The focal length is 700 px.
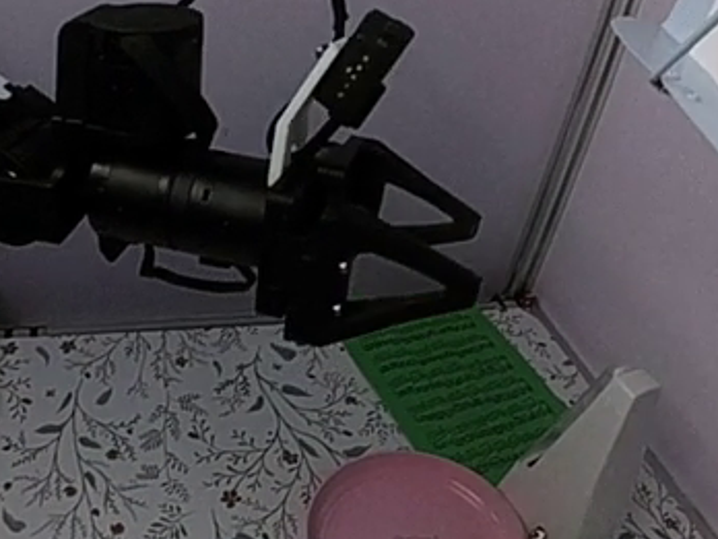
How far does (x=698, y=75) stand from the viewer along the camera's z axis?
20.1cm

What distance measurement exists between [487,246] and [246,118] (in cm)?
39.2

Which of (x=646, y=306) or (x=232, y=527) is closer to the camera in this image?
(x=232, y=527)

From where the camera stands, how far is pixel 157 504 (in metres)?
0.569

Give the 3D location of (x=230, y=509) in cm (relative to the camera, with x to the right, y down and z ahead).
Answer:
(-11.3, 20.8, 58.3)

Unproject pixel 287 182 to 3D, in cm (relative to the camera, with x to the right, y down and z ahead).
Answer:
(-3.3, -4.0, 32.6)

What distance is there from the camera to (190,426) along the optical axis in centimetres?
65.0

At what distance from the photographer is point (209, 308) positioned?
846 millimetres

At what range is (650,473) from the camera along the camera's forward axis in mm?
712

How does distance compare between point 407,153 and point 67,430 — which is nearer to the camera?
point 67,430

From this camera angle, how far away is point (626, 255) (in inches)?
31.74

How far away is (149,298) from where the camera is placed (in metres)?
0.812

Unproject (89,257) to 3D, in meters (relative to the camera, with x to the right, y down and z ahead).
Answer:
(-0.304, -0.015, 0.758)

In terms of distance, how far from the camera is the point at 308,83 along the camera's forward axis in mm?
316

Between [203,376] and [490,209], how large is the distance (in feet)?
1.429

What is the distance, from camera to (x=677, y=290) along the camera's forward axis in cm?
73.0

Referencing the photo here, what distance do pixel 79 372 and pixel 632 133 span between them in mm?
674

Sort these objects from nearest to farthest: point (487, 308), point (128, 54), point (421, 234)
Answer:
point (128, 54)
point (421, 234)
point (487, 308)

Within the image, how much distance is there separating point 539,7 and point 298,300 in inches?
23.43

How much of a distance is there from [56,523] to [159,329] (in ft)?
0.954

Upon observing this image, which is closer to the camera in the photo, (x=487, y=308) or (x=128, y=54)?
(x=128, y=54)

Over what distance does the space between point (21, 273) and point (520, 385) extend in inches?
23.17

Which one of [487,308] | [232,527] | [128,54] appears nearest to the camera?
[128,54]
